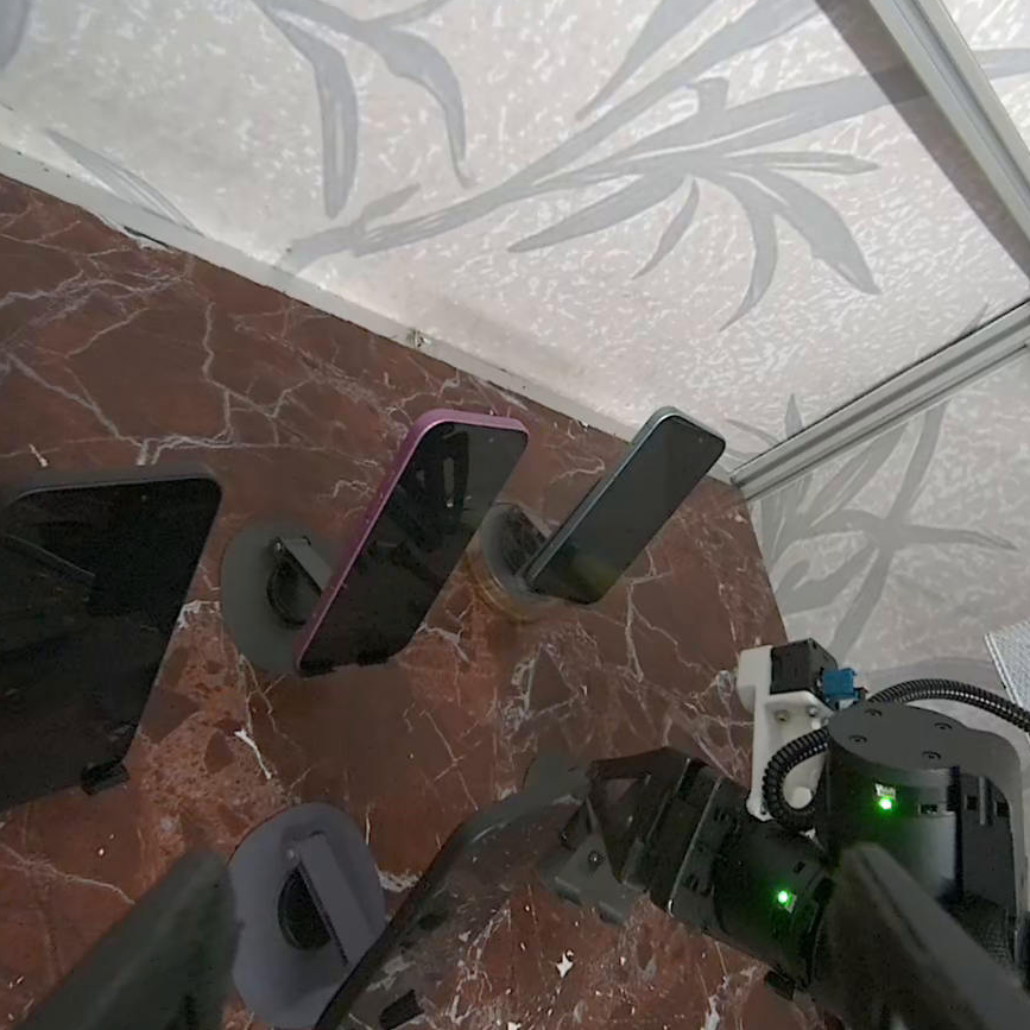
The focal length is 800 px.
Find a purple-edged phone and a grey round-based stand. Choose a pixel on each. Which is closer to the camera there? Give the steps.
Purple-edged phone: at (456, 460), depth ≈ 36.4 cm
Grey round-based stand: at (273, 564), depth ≈ 44.5 cm
Depths: 36.4 < 44.5
Closer to the camera: purple-edged phone
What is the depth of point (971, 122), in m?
0.538
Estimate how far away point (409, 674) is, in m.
0.478
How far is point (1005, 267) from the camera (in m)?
0.744
